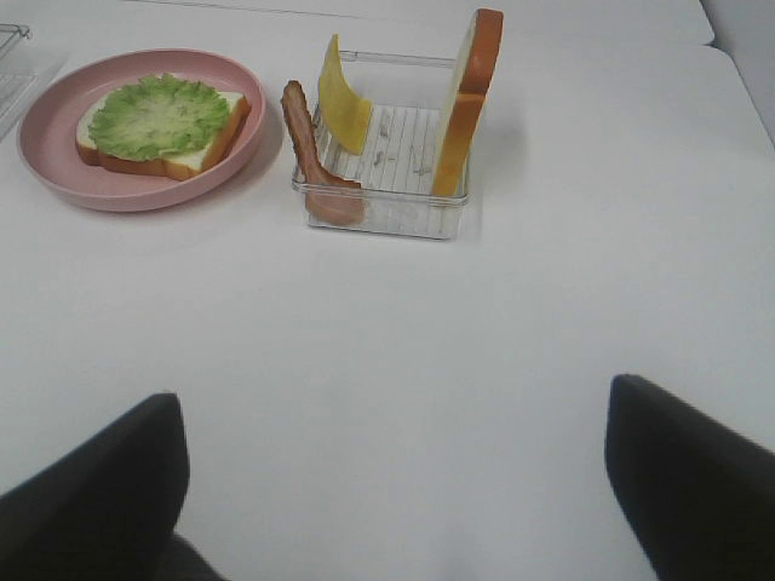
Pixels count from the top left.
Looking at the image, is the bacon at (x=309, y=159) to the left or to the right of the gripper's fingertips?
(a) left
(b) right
(a)
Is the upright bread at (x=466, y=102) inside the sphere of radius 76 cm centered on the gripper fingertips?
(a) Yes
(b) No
(a)
